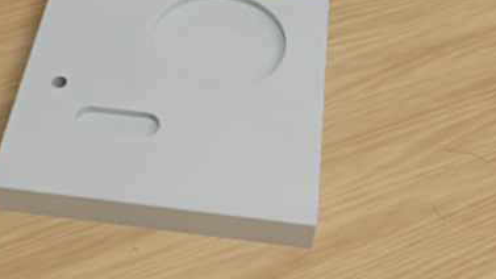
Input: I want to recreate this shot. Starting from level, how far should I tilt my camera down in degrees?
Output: 53
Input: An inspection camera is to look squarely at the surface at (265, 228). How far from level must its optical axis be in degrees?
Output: 0
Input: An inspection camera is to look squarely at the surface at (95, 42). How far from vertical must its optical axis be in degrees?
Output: 0
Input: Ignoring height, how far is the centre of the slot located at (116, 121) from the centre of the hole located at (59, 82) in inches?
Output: 1
